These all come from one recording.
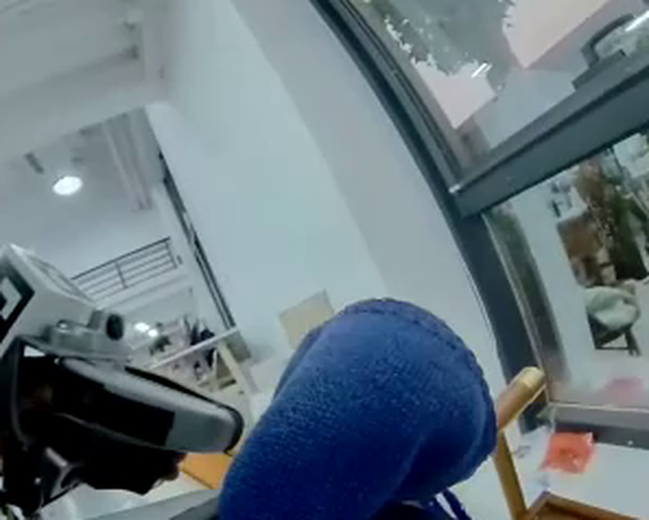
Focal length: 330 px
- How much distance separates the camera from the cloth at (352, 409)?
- 65mm
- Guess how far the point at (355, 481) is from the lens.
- 60mm
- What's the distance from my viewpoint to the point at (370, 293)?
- 817mm
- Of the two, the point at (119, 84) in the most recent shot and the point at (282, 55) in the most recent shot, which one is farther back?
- the point at (119, 84) in the most recent shot
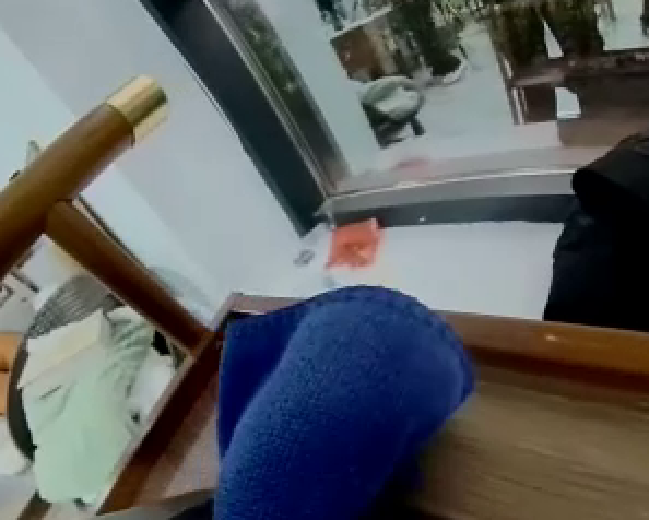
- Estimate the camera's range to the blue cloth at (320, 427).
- 64mm
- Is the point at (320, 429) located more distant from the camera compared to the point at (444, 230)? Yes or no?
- no
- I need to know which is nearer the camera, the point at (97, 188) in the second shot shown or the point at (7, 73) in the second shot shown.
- the point at (7, 73) in the second shot shown
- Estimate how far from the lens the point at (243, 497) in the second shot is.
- 60mm
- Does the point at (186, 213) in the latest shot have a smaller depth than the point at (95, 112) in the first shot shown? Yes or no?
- yes
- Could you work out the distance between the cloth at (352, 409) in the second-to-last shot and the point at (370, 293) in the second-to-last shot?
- 761mm
